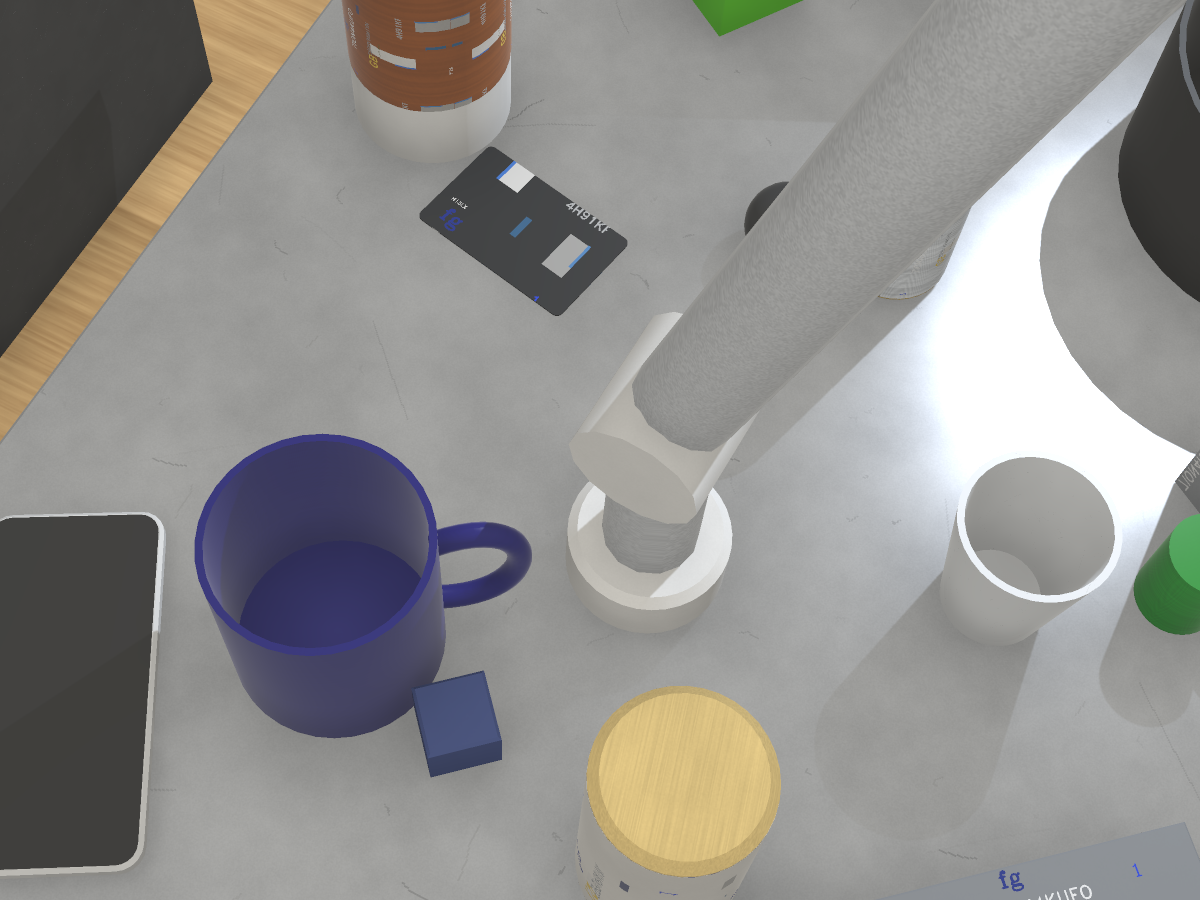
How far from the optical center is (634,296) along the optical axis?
0.818 metres

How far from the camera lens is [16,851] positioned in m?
0.684

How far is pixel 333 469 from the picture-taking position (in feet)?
2.263

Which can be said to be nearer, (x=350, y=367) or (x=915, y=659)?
(x=915, y=659)

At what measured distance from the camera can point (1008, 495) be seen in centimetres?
72.9

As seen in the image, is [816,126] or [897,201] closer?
[897,201]

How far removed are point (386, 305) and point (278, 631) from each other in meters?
0.165

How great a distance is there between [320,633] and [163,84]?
0.922m

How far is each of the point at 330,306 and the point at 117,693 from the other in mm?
202

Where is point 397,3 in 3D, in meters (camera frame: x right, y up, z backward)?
(-0.085, 0.188, -0.745)

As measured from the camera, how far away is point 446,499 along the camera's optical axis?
768mm

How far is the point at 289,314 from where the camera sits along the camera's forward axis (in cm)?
80.5

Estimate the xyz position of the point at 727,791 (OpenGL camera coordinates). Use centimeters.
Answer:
(4.3, -11.4, -59.2)

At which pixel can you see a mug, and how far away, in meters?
(336, 580), 0.745 meters

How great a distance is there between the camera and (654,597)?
71.5cm

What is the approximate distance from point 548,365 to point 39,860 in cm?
30.0

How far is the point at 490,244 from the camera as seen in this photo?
2.710 feet

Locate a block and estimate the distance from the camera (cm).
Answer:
(457, 723), 69.3 cm

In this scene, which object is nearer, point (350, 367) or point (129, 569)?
point (129, 569)
